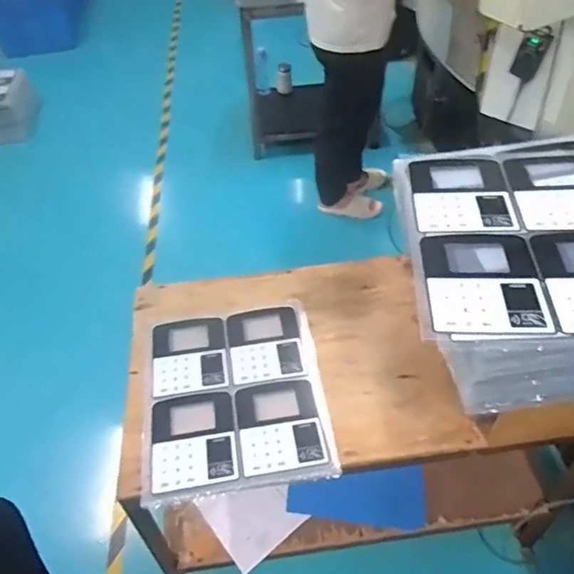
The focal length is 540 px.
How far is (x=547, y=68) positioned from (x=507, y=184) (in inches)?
29.12

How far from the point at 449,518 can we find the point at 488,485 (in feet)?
0.36

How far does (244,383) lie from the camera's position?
1022 millimetres

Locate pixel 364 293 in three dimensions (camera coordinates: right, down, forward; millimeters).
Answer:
(168, 15, 1171)

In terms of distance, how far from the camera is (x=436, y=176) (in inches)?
35.18

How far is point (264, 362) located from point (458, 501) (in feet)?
1.75

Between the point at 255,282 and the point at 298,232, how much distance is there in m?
1.03

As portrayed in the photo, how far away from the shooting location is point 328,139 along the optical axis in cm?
199.5

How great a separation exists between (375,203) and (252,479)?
142.6cm

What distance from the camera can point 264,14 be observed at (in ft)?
7.23

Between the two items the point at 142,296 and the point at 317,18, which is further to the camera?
the point at 317,18

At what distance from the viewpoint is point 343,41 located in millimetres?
1663

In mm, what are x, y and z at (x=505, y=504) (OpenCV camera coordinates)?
(474, 471, 1174)

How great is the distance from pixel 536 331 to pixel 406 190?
30.6cm

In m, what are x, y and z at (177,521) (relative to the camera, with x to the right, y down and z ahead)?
(-0.242, 0.520, 1.200)

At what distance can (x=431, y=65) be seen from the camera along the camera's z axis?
91.70 inches

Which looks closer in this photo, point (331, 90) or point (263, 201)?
point (331, 90)

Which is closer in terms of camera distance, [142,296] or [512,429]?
[512,429]

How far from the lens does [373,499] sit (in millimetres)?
1187

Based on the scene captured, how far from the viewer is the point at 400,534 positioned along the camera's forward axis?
119.0 cm

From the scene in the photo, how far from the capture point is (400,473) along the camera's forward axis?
46.97 inches

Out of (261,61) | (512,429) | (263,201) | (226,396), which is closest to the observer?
(512,429)

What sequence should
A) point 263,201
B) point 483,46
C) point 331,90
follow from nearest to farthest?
point 483,46, point 331,90, point 263,201
